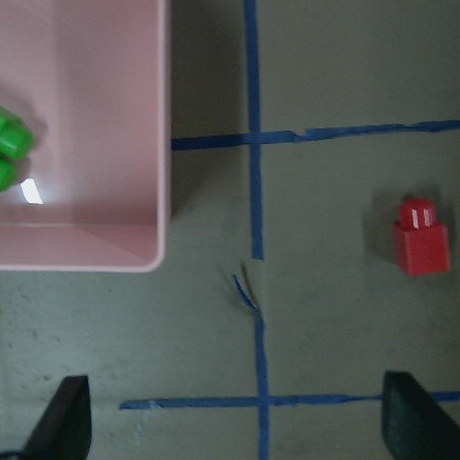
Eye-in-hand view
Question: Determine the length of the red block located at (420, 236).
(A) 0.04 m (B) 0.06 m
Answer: B

